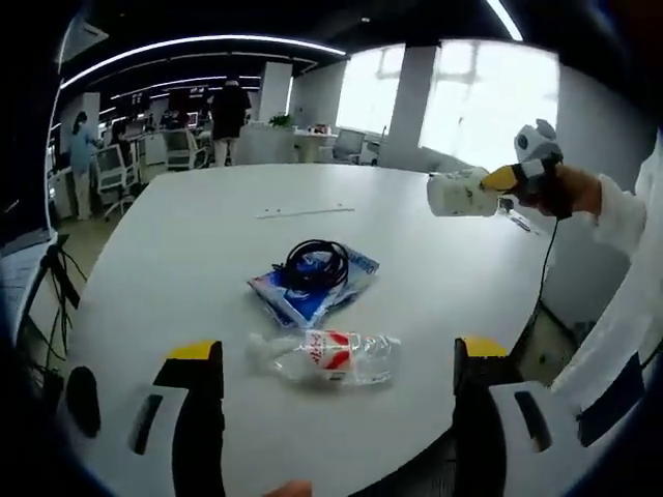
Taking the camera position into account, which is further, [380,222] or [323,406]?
[380,222]

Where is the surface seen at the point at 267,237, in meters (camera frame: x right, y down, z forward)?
(-0.154, -0.019, 0.461)

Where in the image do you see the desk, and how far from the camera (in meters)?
(207, 238), 0.420 meters

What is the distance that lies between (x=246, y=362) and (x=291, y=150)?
67.15 inches

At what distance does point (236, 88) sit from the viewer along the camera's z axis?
6.235 ft

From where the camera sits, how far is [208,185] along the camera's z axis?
686 mm

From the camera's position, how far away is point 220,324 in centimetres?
25.9

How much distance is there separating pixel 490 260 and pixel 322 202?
1.826ft

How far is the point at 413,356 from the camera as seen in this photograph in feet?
0.870

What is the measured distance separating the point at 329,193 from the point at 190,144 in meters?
2.333

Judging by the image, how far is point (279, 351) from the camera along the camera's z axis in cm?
24.1

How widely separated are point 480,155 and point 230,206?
257.8cm

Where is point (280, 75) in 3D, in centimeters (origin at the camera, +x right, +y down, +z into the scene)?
(-156.2, -460.4, 438.1)

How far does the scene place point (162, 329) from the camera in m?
0.218

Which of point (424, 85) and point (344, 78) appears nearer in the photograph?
point (424, 85)

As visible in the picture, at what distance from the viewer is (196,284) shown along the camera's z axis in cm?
30.8

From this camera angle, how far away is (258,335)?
8.64 inches

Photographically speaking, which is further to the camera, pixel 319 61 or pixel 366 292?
pixel 319 61

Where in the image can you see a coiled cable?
[316,263]

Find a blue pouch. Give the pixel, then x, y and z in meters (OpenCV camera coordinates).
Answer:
(311,290), at (-0.040, 0.066, 0.318)
